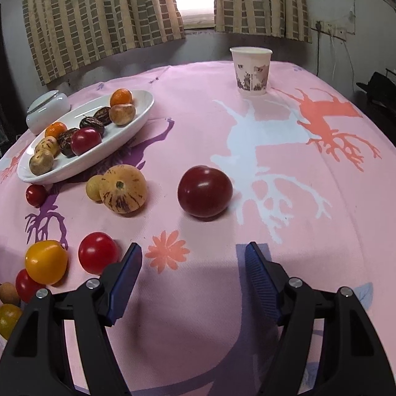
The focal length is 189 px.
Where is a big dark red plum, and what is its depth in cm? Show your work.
Pixel: (205, 192)
Edge pixels: (179, 182), (229, 202)
Apparent span = sqrt((229 - 179)^2 + (202 - 182)^2) = 54 px
Actual span ≈ 3.9 cm
Depth = focal length * actual span / apparent span = 189 * 3.9 / 54 = 13.7 cm
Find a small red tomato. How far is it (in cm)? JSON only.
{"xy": [97, 251], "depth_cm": 11.4}
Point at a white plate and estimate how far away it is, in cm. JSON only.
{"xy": [142, 102], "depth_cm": 28.1}
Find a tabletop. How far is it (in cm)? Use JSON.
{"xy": [335, 157], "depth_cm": 15.9}
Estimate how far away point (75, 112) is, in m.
0.312
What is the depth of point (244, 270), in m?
0.116
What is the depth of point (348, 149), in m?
0.161
